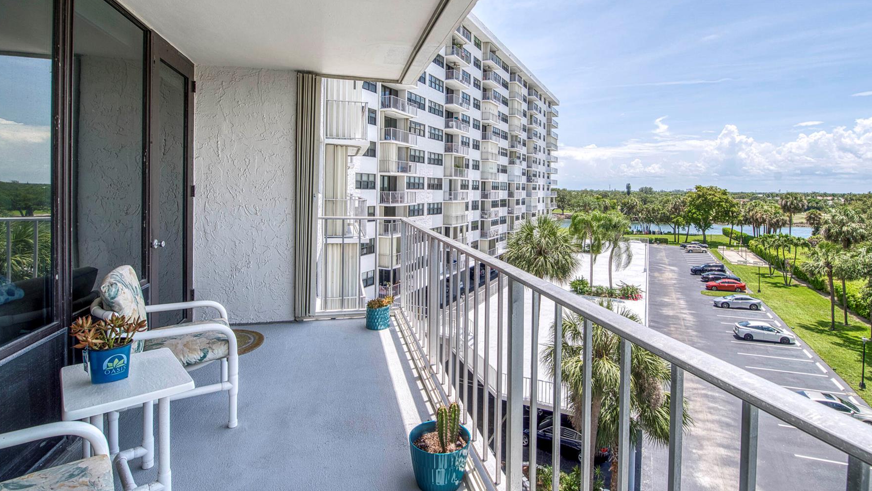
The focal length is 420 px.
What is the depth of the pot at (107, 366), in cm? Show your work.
Edge pixels: (85, 366), (130, 360)
True size ≈ 20.8 cm
Size in pixels = √((130 - 85)² + (366 - 360)²) = 45 px
Depth = focal length × true size / size in pixels = 420 × 20.8 / 45 = 194.1 cm
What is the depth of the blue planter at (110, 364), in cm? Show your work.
Edge pixels: (85, 366), (130, 360)
True size ≈ 20.8 cm
Size in pixels = √((130 - 85)² + (366 - 360)²) = 45 px
Depth = focal length × true size / size in pixels = 420 × 20.8 / 45 = 194.1 cm
